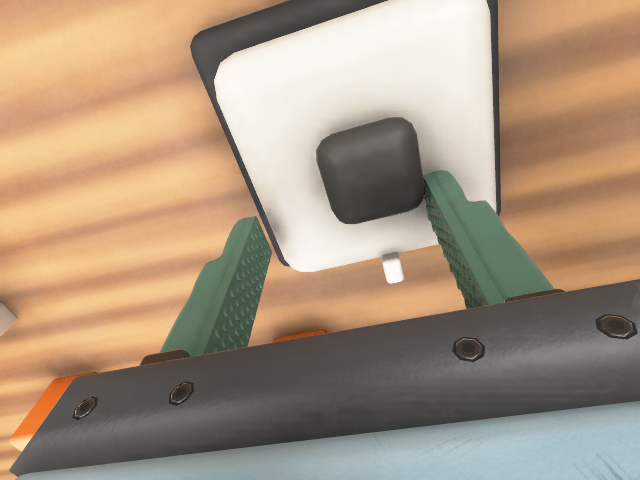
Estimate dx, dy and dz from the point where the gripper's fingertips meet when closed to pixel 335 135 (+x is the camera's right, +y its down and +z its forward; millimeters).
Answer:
(-4, -26, -29)

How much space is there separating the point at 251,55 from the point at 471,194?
98mm

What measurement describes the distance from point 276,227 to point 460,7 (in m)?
0.103

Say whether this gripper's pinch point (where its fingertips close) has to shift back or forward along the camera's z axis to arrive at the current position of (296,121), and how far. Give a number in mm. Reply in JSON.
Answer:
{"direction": "back", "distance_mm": 22}

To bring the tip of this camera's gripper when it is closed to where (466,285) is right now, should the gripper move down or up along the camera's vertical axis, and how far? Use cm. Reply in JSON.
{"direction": "down", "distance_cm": 2.2}

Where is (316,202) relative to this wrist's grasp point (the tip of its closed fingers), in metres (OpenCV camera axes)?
(-0.011, -0.005, -0.004)

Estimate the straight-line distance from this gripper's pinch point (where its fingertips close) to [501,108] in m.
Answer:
0.090

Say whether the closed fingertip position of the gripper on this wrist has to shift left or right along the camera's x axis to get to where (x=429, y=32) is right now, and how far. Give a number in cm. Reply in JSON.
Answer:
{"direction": "right", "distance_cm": 2.6}

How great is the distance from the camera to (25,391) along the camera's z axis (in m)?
0.290

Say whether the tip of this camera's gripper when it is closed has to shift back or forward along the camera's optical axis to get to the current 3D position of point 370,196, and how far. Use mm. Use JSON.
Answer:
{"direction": "back", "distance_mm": 24}

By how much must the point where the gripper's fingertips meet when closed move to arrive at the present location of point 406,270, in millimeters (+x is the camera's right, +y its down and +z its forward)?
(43, 28, 65)

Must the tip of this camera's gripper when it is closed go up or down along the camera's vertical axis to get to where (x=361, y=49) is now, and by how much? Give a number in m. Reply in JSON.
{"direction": "up", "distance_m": 0.052}

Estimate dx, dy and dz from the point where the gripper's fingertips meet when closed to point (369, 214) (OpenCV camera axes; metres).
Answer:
(0.009, 0.001, -0.019)

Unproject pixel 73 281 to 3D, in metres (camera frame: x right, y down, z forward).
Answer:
(-0.155, 0.026, 0.226)

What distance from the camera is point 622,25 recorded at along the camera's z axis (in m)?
0.147

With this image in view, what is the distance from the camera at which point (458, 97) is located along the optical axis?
0.410 feet

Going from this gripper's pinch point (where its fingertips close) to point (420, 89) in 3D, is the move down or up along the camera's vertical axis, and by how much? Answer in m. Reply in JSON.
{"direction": "up", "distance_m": 0.042}

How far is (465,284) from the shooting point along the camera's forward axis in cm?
9.8

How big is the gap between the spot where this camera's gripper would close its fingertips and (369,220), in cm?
1.7

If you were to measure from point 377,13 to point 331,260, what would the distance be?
0.317ft
